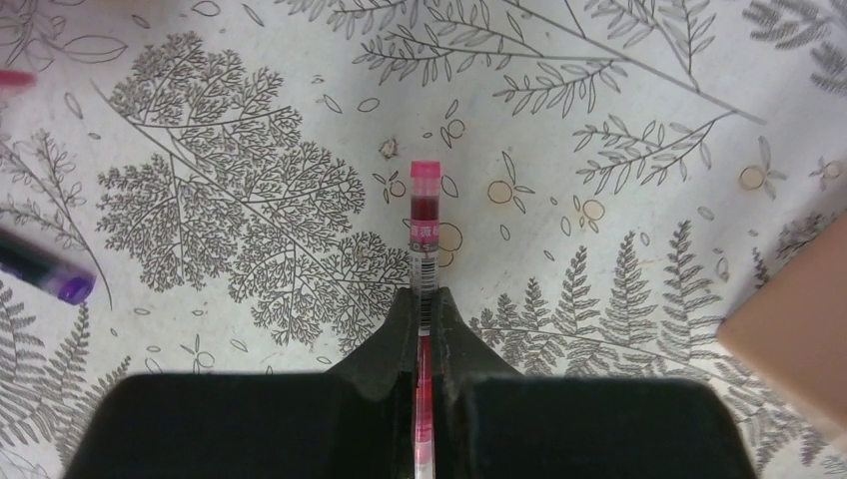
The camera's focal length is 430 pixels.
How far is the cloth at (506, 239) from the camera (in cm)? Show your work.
Real size ≈ 28.4 cm
Edge pixels: (25, 239), (810, 239)
Apparent size = 810 - 25 = 785 px
Depth = focal length · real size / apparent size = 430 · 28.4 / 785 = 15.6 cm
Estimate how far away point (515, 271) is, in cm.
15.8
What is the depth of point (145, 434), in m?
0.031
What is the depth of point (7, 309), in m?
0.162
